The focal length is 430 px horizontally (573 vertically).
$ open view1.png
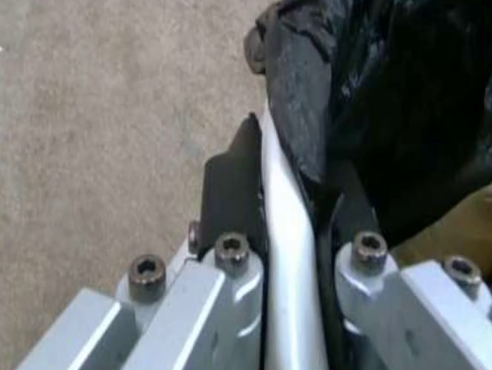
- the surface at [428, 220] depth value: 22.5 centimetres
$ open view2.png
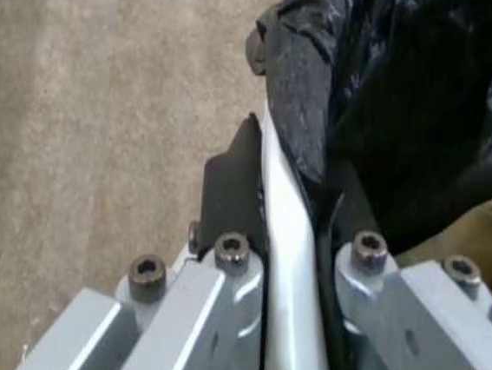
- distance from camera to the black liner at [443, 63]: 18.5 centimetres
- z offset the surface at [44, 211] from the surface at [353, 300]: 39.1 centimetres
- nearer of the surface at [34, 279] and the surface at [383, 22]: The surface at [383, 22]
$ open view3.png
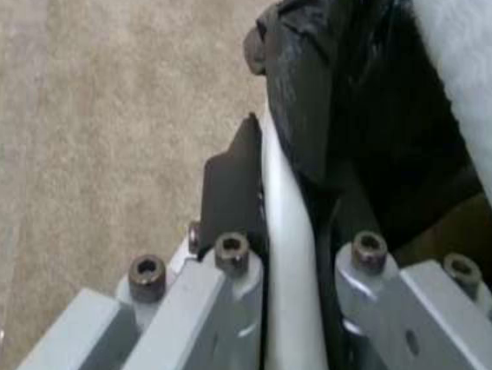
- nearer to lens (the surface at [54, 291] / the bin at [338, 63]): The bin at [338, 63]
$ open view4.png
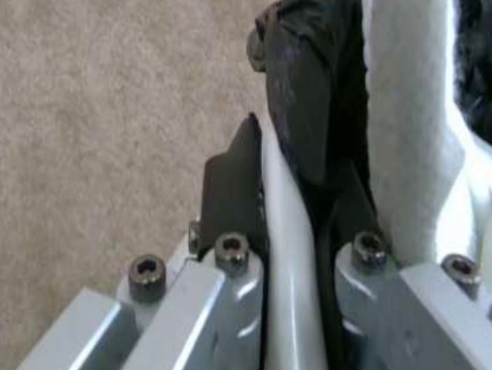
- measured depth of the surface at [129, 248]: 46.5 centimetres
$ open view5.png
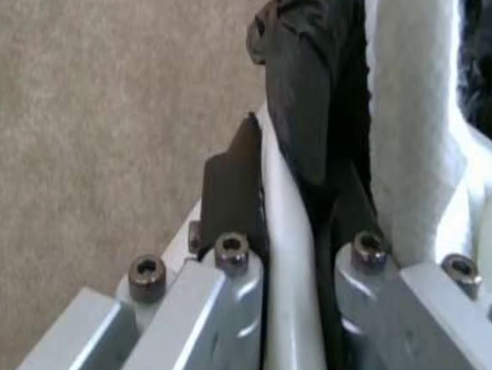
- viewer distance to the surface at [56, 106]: 47.4 centimetres
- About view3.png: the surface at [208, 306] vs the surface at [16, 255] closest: The surface at [208, 306]
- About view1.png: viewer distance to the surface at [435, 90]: 19.3 centimetres
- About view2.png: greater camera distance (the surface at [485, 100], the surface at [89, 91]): The surface at [89, 91]
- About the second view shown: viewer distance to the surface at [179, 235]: 51.2 centimetres
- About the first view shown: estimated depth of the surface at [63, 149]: 49.8 centimetres
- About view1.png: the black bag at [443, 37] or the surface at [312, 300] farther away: The black bag at [443, 37]
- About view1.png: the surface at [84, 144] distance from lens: 50.8 centimetres
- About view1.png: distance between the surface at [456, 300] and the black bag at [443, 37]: 12.9 centimetres
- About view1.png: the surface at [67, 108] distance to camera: 52.1 centimetres
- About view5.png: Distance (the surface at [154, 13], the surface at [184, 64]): 7.3 centimetres
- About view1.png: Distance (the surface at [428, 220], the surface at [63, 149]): 41.9 centimetres
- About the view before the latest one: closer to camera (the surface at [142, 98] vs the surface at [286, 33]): The surface at [286, 33]
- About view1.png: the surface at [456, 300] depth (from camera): 7.7 centimetres
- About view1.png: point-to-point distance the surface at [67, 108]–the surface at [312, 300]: 49.2 centimetres
